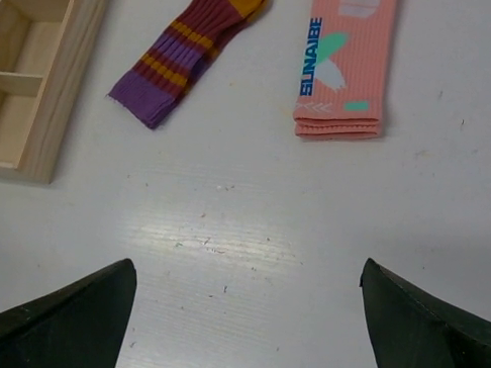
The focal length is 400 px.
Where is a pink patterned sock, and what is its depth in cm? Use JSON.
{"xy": [338, 105], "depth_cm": 37.4}
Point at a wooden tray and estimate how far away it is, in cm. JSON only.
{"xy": [11, 42], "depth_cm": 51.0}
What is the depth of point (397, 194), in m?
0.366
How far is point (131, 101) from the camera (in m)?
0.447
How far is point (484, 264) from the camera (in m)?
0.334
